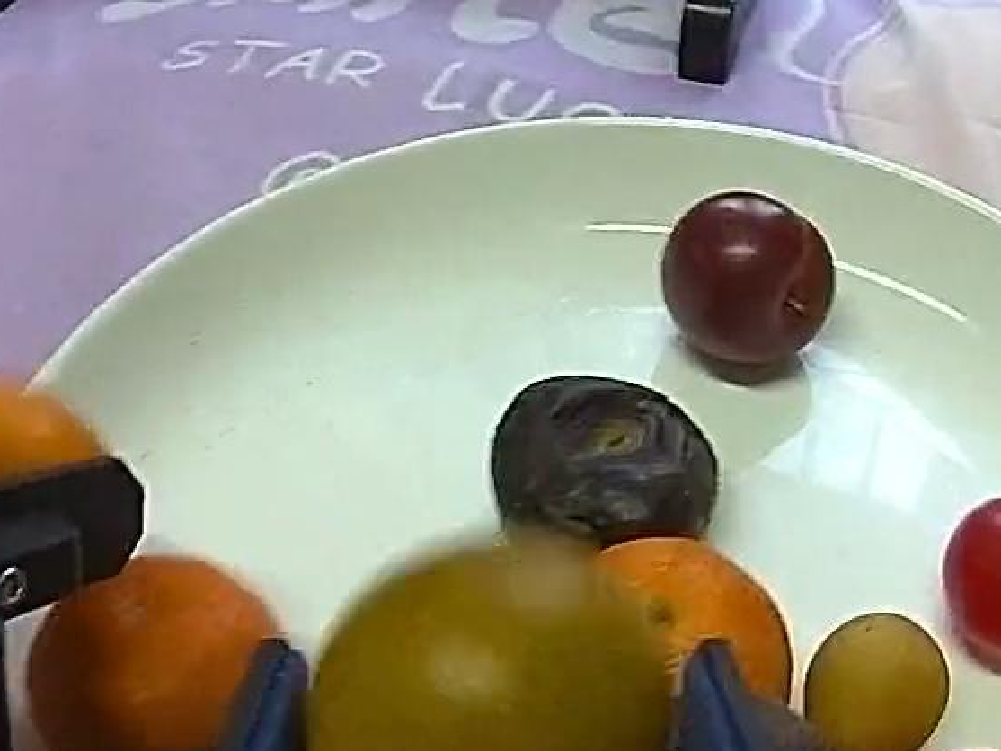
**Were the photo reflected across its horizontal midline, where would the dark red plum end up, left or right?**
right

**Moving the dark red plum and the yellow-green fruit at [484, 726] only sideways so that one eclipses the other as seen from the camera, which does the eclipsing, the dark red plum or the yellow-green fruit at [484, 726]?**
the yellow-green fruit

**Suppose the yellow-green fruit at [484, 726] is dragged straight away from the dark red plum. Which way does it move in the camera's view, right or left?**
left

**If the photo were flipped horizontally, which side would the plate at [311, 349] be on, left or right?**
right

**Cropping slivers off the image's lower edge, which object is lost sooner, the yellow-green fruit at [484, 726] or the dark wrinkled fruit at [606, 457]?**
the yellow-green fruit

